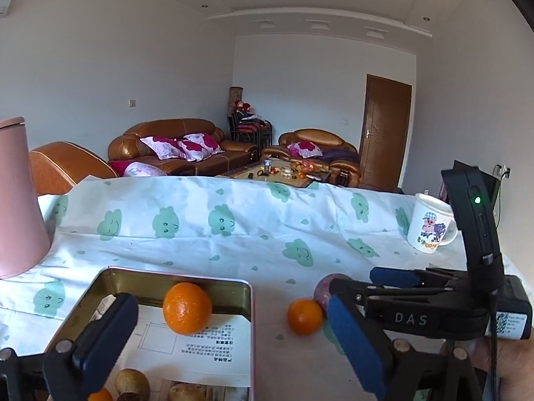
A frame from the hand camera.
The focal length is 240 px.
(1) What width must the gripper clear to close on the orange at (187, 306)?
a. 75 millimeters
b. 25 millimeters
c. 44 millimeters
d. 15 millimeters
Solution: c.
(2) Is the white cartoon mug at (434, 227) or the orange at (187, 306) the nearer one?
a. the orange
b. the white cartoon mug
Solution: a.
